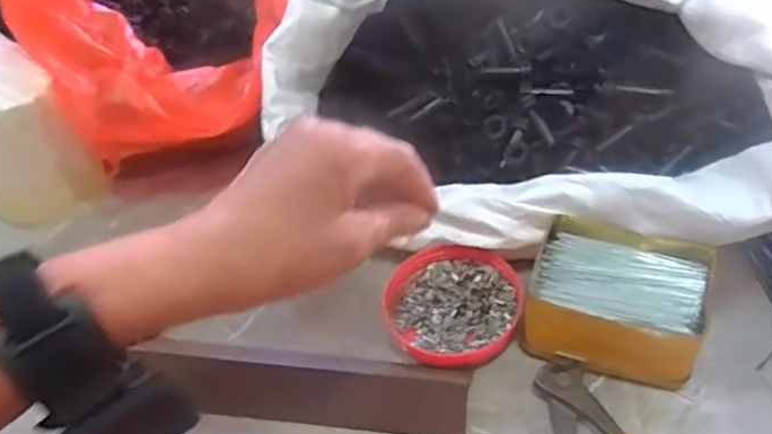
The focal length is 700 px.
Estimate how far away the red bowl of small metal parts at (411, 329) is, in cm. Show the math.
Endpoints: (381, 306), (523, 306)
True size ≈ 9.5 cm
Size in pixels = 523 − 381 = 142 px
Depth = focal length × true size ÷ size in pixels = 700 × 9.5 ÷ 142 = 46.8 cm
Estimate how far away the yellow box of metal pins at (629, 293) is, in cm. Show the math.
Endpoints: (528, 283), (705, 322)
True size ≈ 11.7 cm
Size in pixels = √((705 − 528)² + (322 − 283)²) = 181 px
Depth = focal length × true size ÷ size in pixels = 700 × 11.7 ÷ 181 = 45.2 cm
